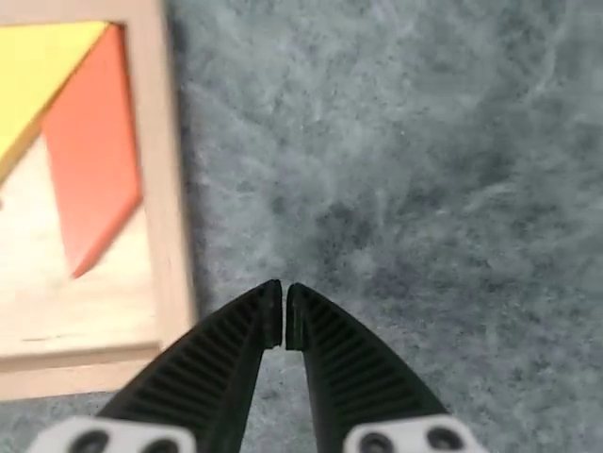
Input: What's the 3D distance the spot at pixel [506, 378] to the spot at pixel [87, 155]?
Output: 16.1 cm
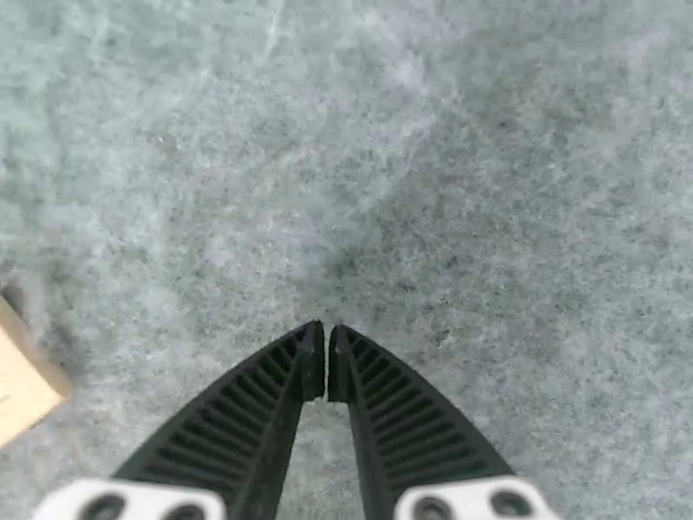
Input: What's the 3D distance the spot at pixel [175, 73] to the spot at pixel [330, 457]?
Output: 11.9 cm
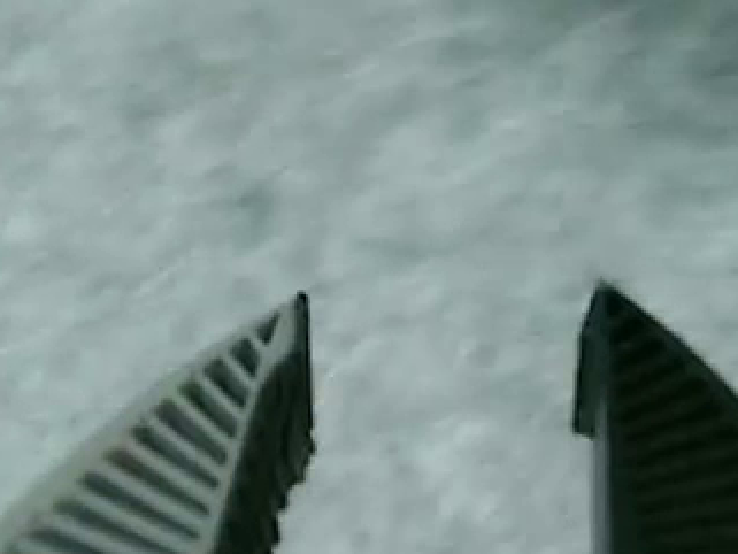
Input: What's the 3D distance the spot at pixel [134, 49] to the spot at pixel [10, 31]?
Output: 2.2 cm
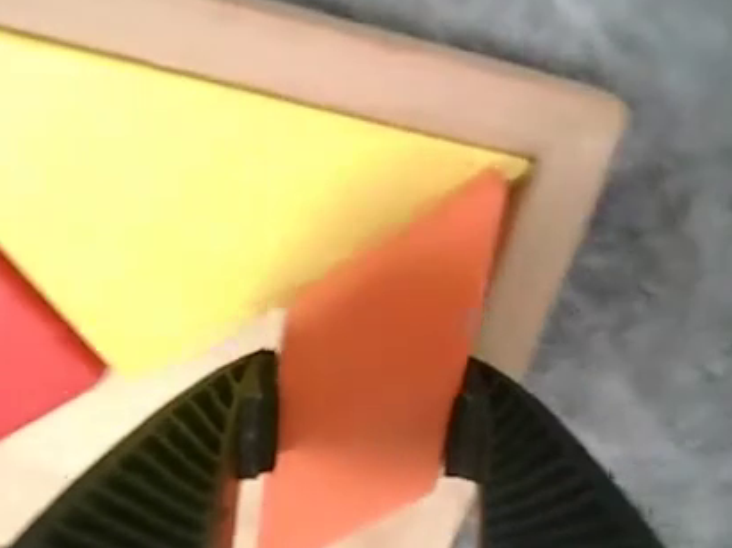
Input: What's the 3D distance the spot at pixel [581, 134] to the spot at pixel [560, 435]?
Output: 3.9 cm
